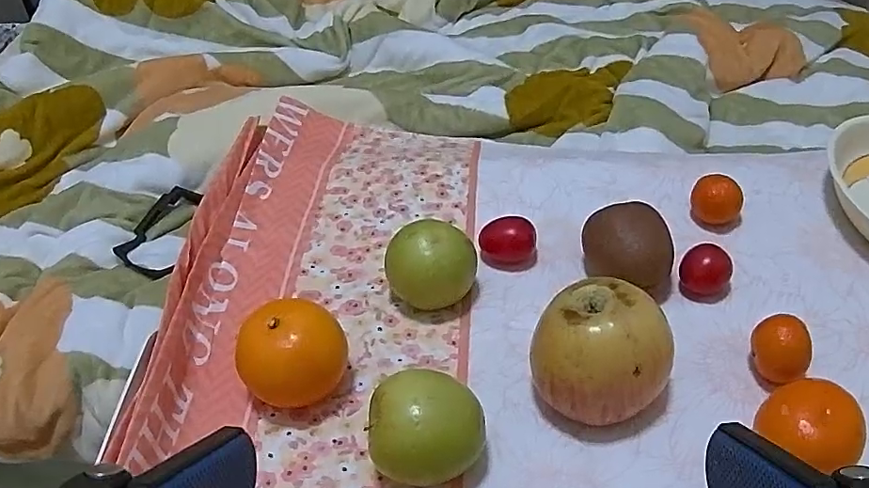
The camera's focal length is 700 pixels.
Q: the green fruit @ (x=425, y=425) broader than 8 centimetres
Format: JSON
A: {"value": false}
Q: What's the camera depth reading for the green fruit @ (x=425, y=425) in cm? Format: JSON
A: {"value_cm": 30.2}
